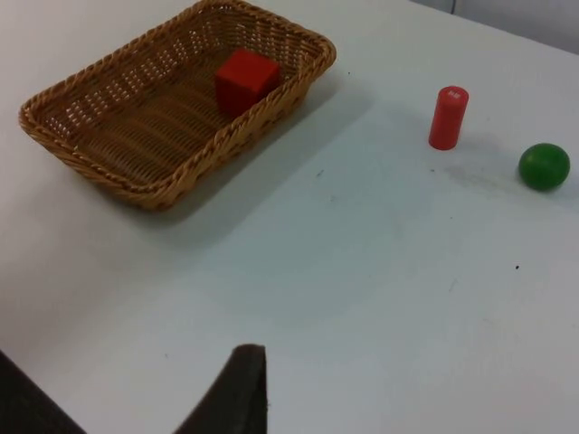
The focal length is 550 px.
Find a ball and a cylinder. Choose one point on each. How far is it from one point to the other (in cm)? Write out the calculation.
Ball: at (543, 166), depth ~ 51.3 cm
Cylinder: at (448, 118), depth ~ 54.6 cm
Offset across the image ~ 9.3 cm
Depth offset = 54.6 - 51.3 = 3.3 cm
Distance = sqrt(offset across the image**2 + depth offset**2) = sqrt(9.3**2 + 3.3**2) = 9.9 cm
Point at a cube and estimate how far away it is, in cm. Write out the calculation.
Location: (246, 79)
Opposite edges: (217, 101), (269, 58)
Apparent size = sqrt((269 - 217)**2 + (101 - 58)**2) = 67 px
Physical size ~ 7.1 cm
Distance = focal length * physical size / apparent size = 550 * 7.1 / 67 = 58.3 cm
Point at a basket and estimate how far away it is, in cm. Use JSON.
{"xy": [100, 90], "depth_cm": 58.3}
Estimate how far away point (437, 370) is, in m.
0.417
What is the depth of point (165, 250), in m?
0.499
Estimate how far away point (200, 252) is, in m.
0.497
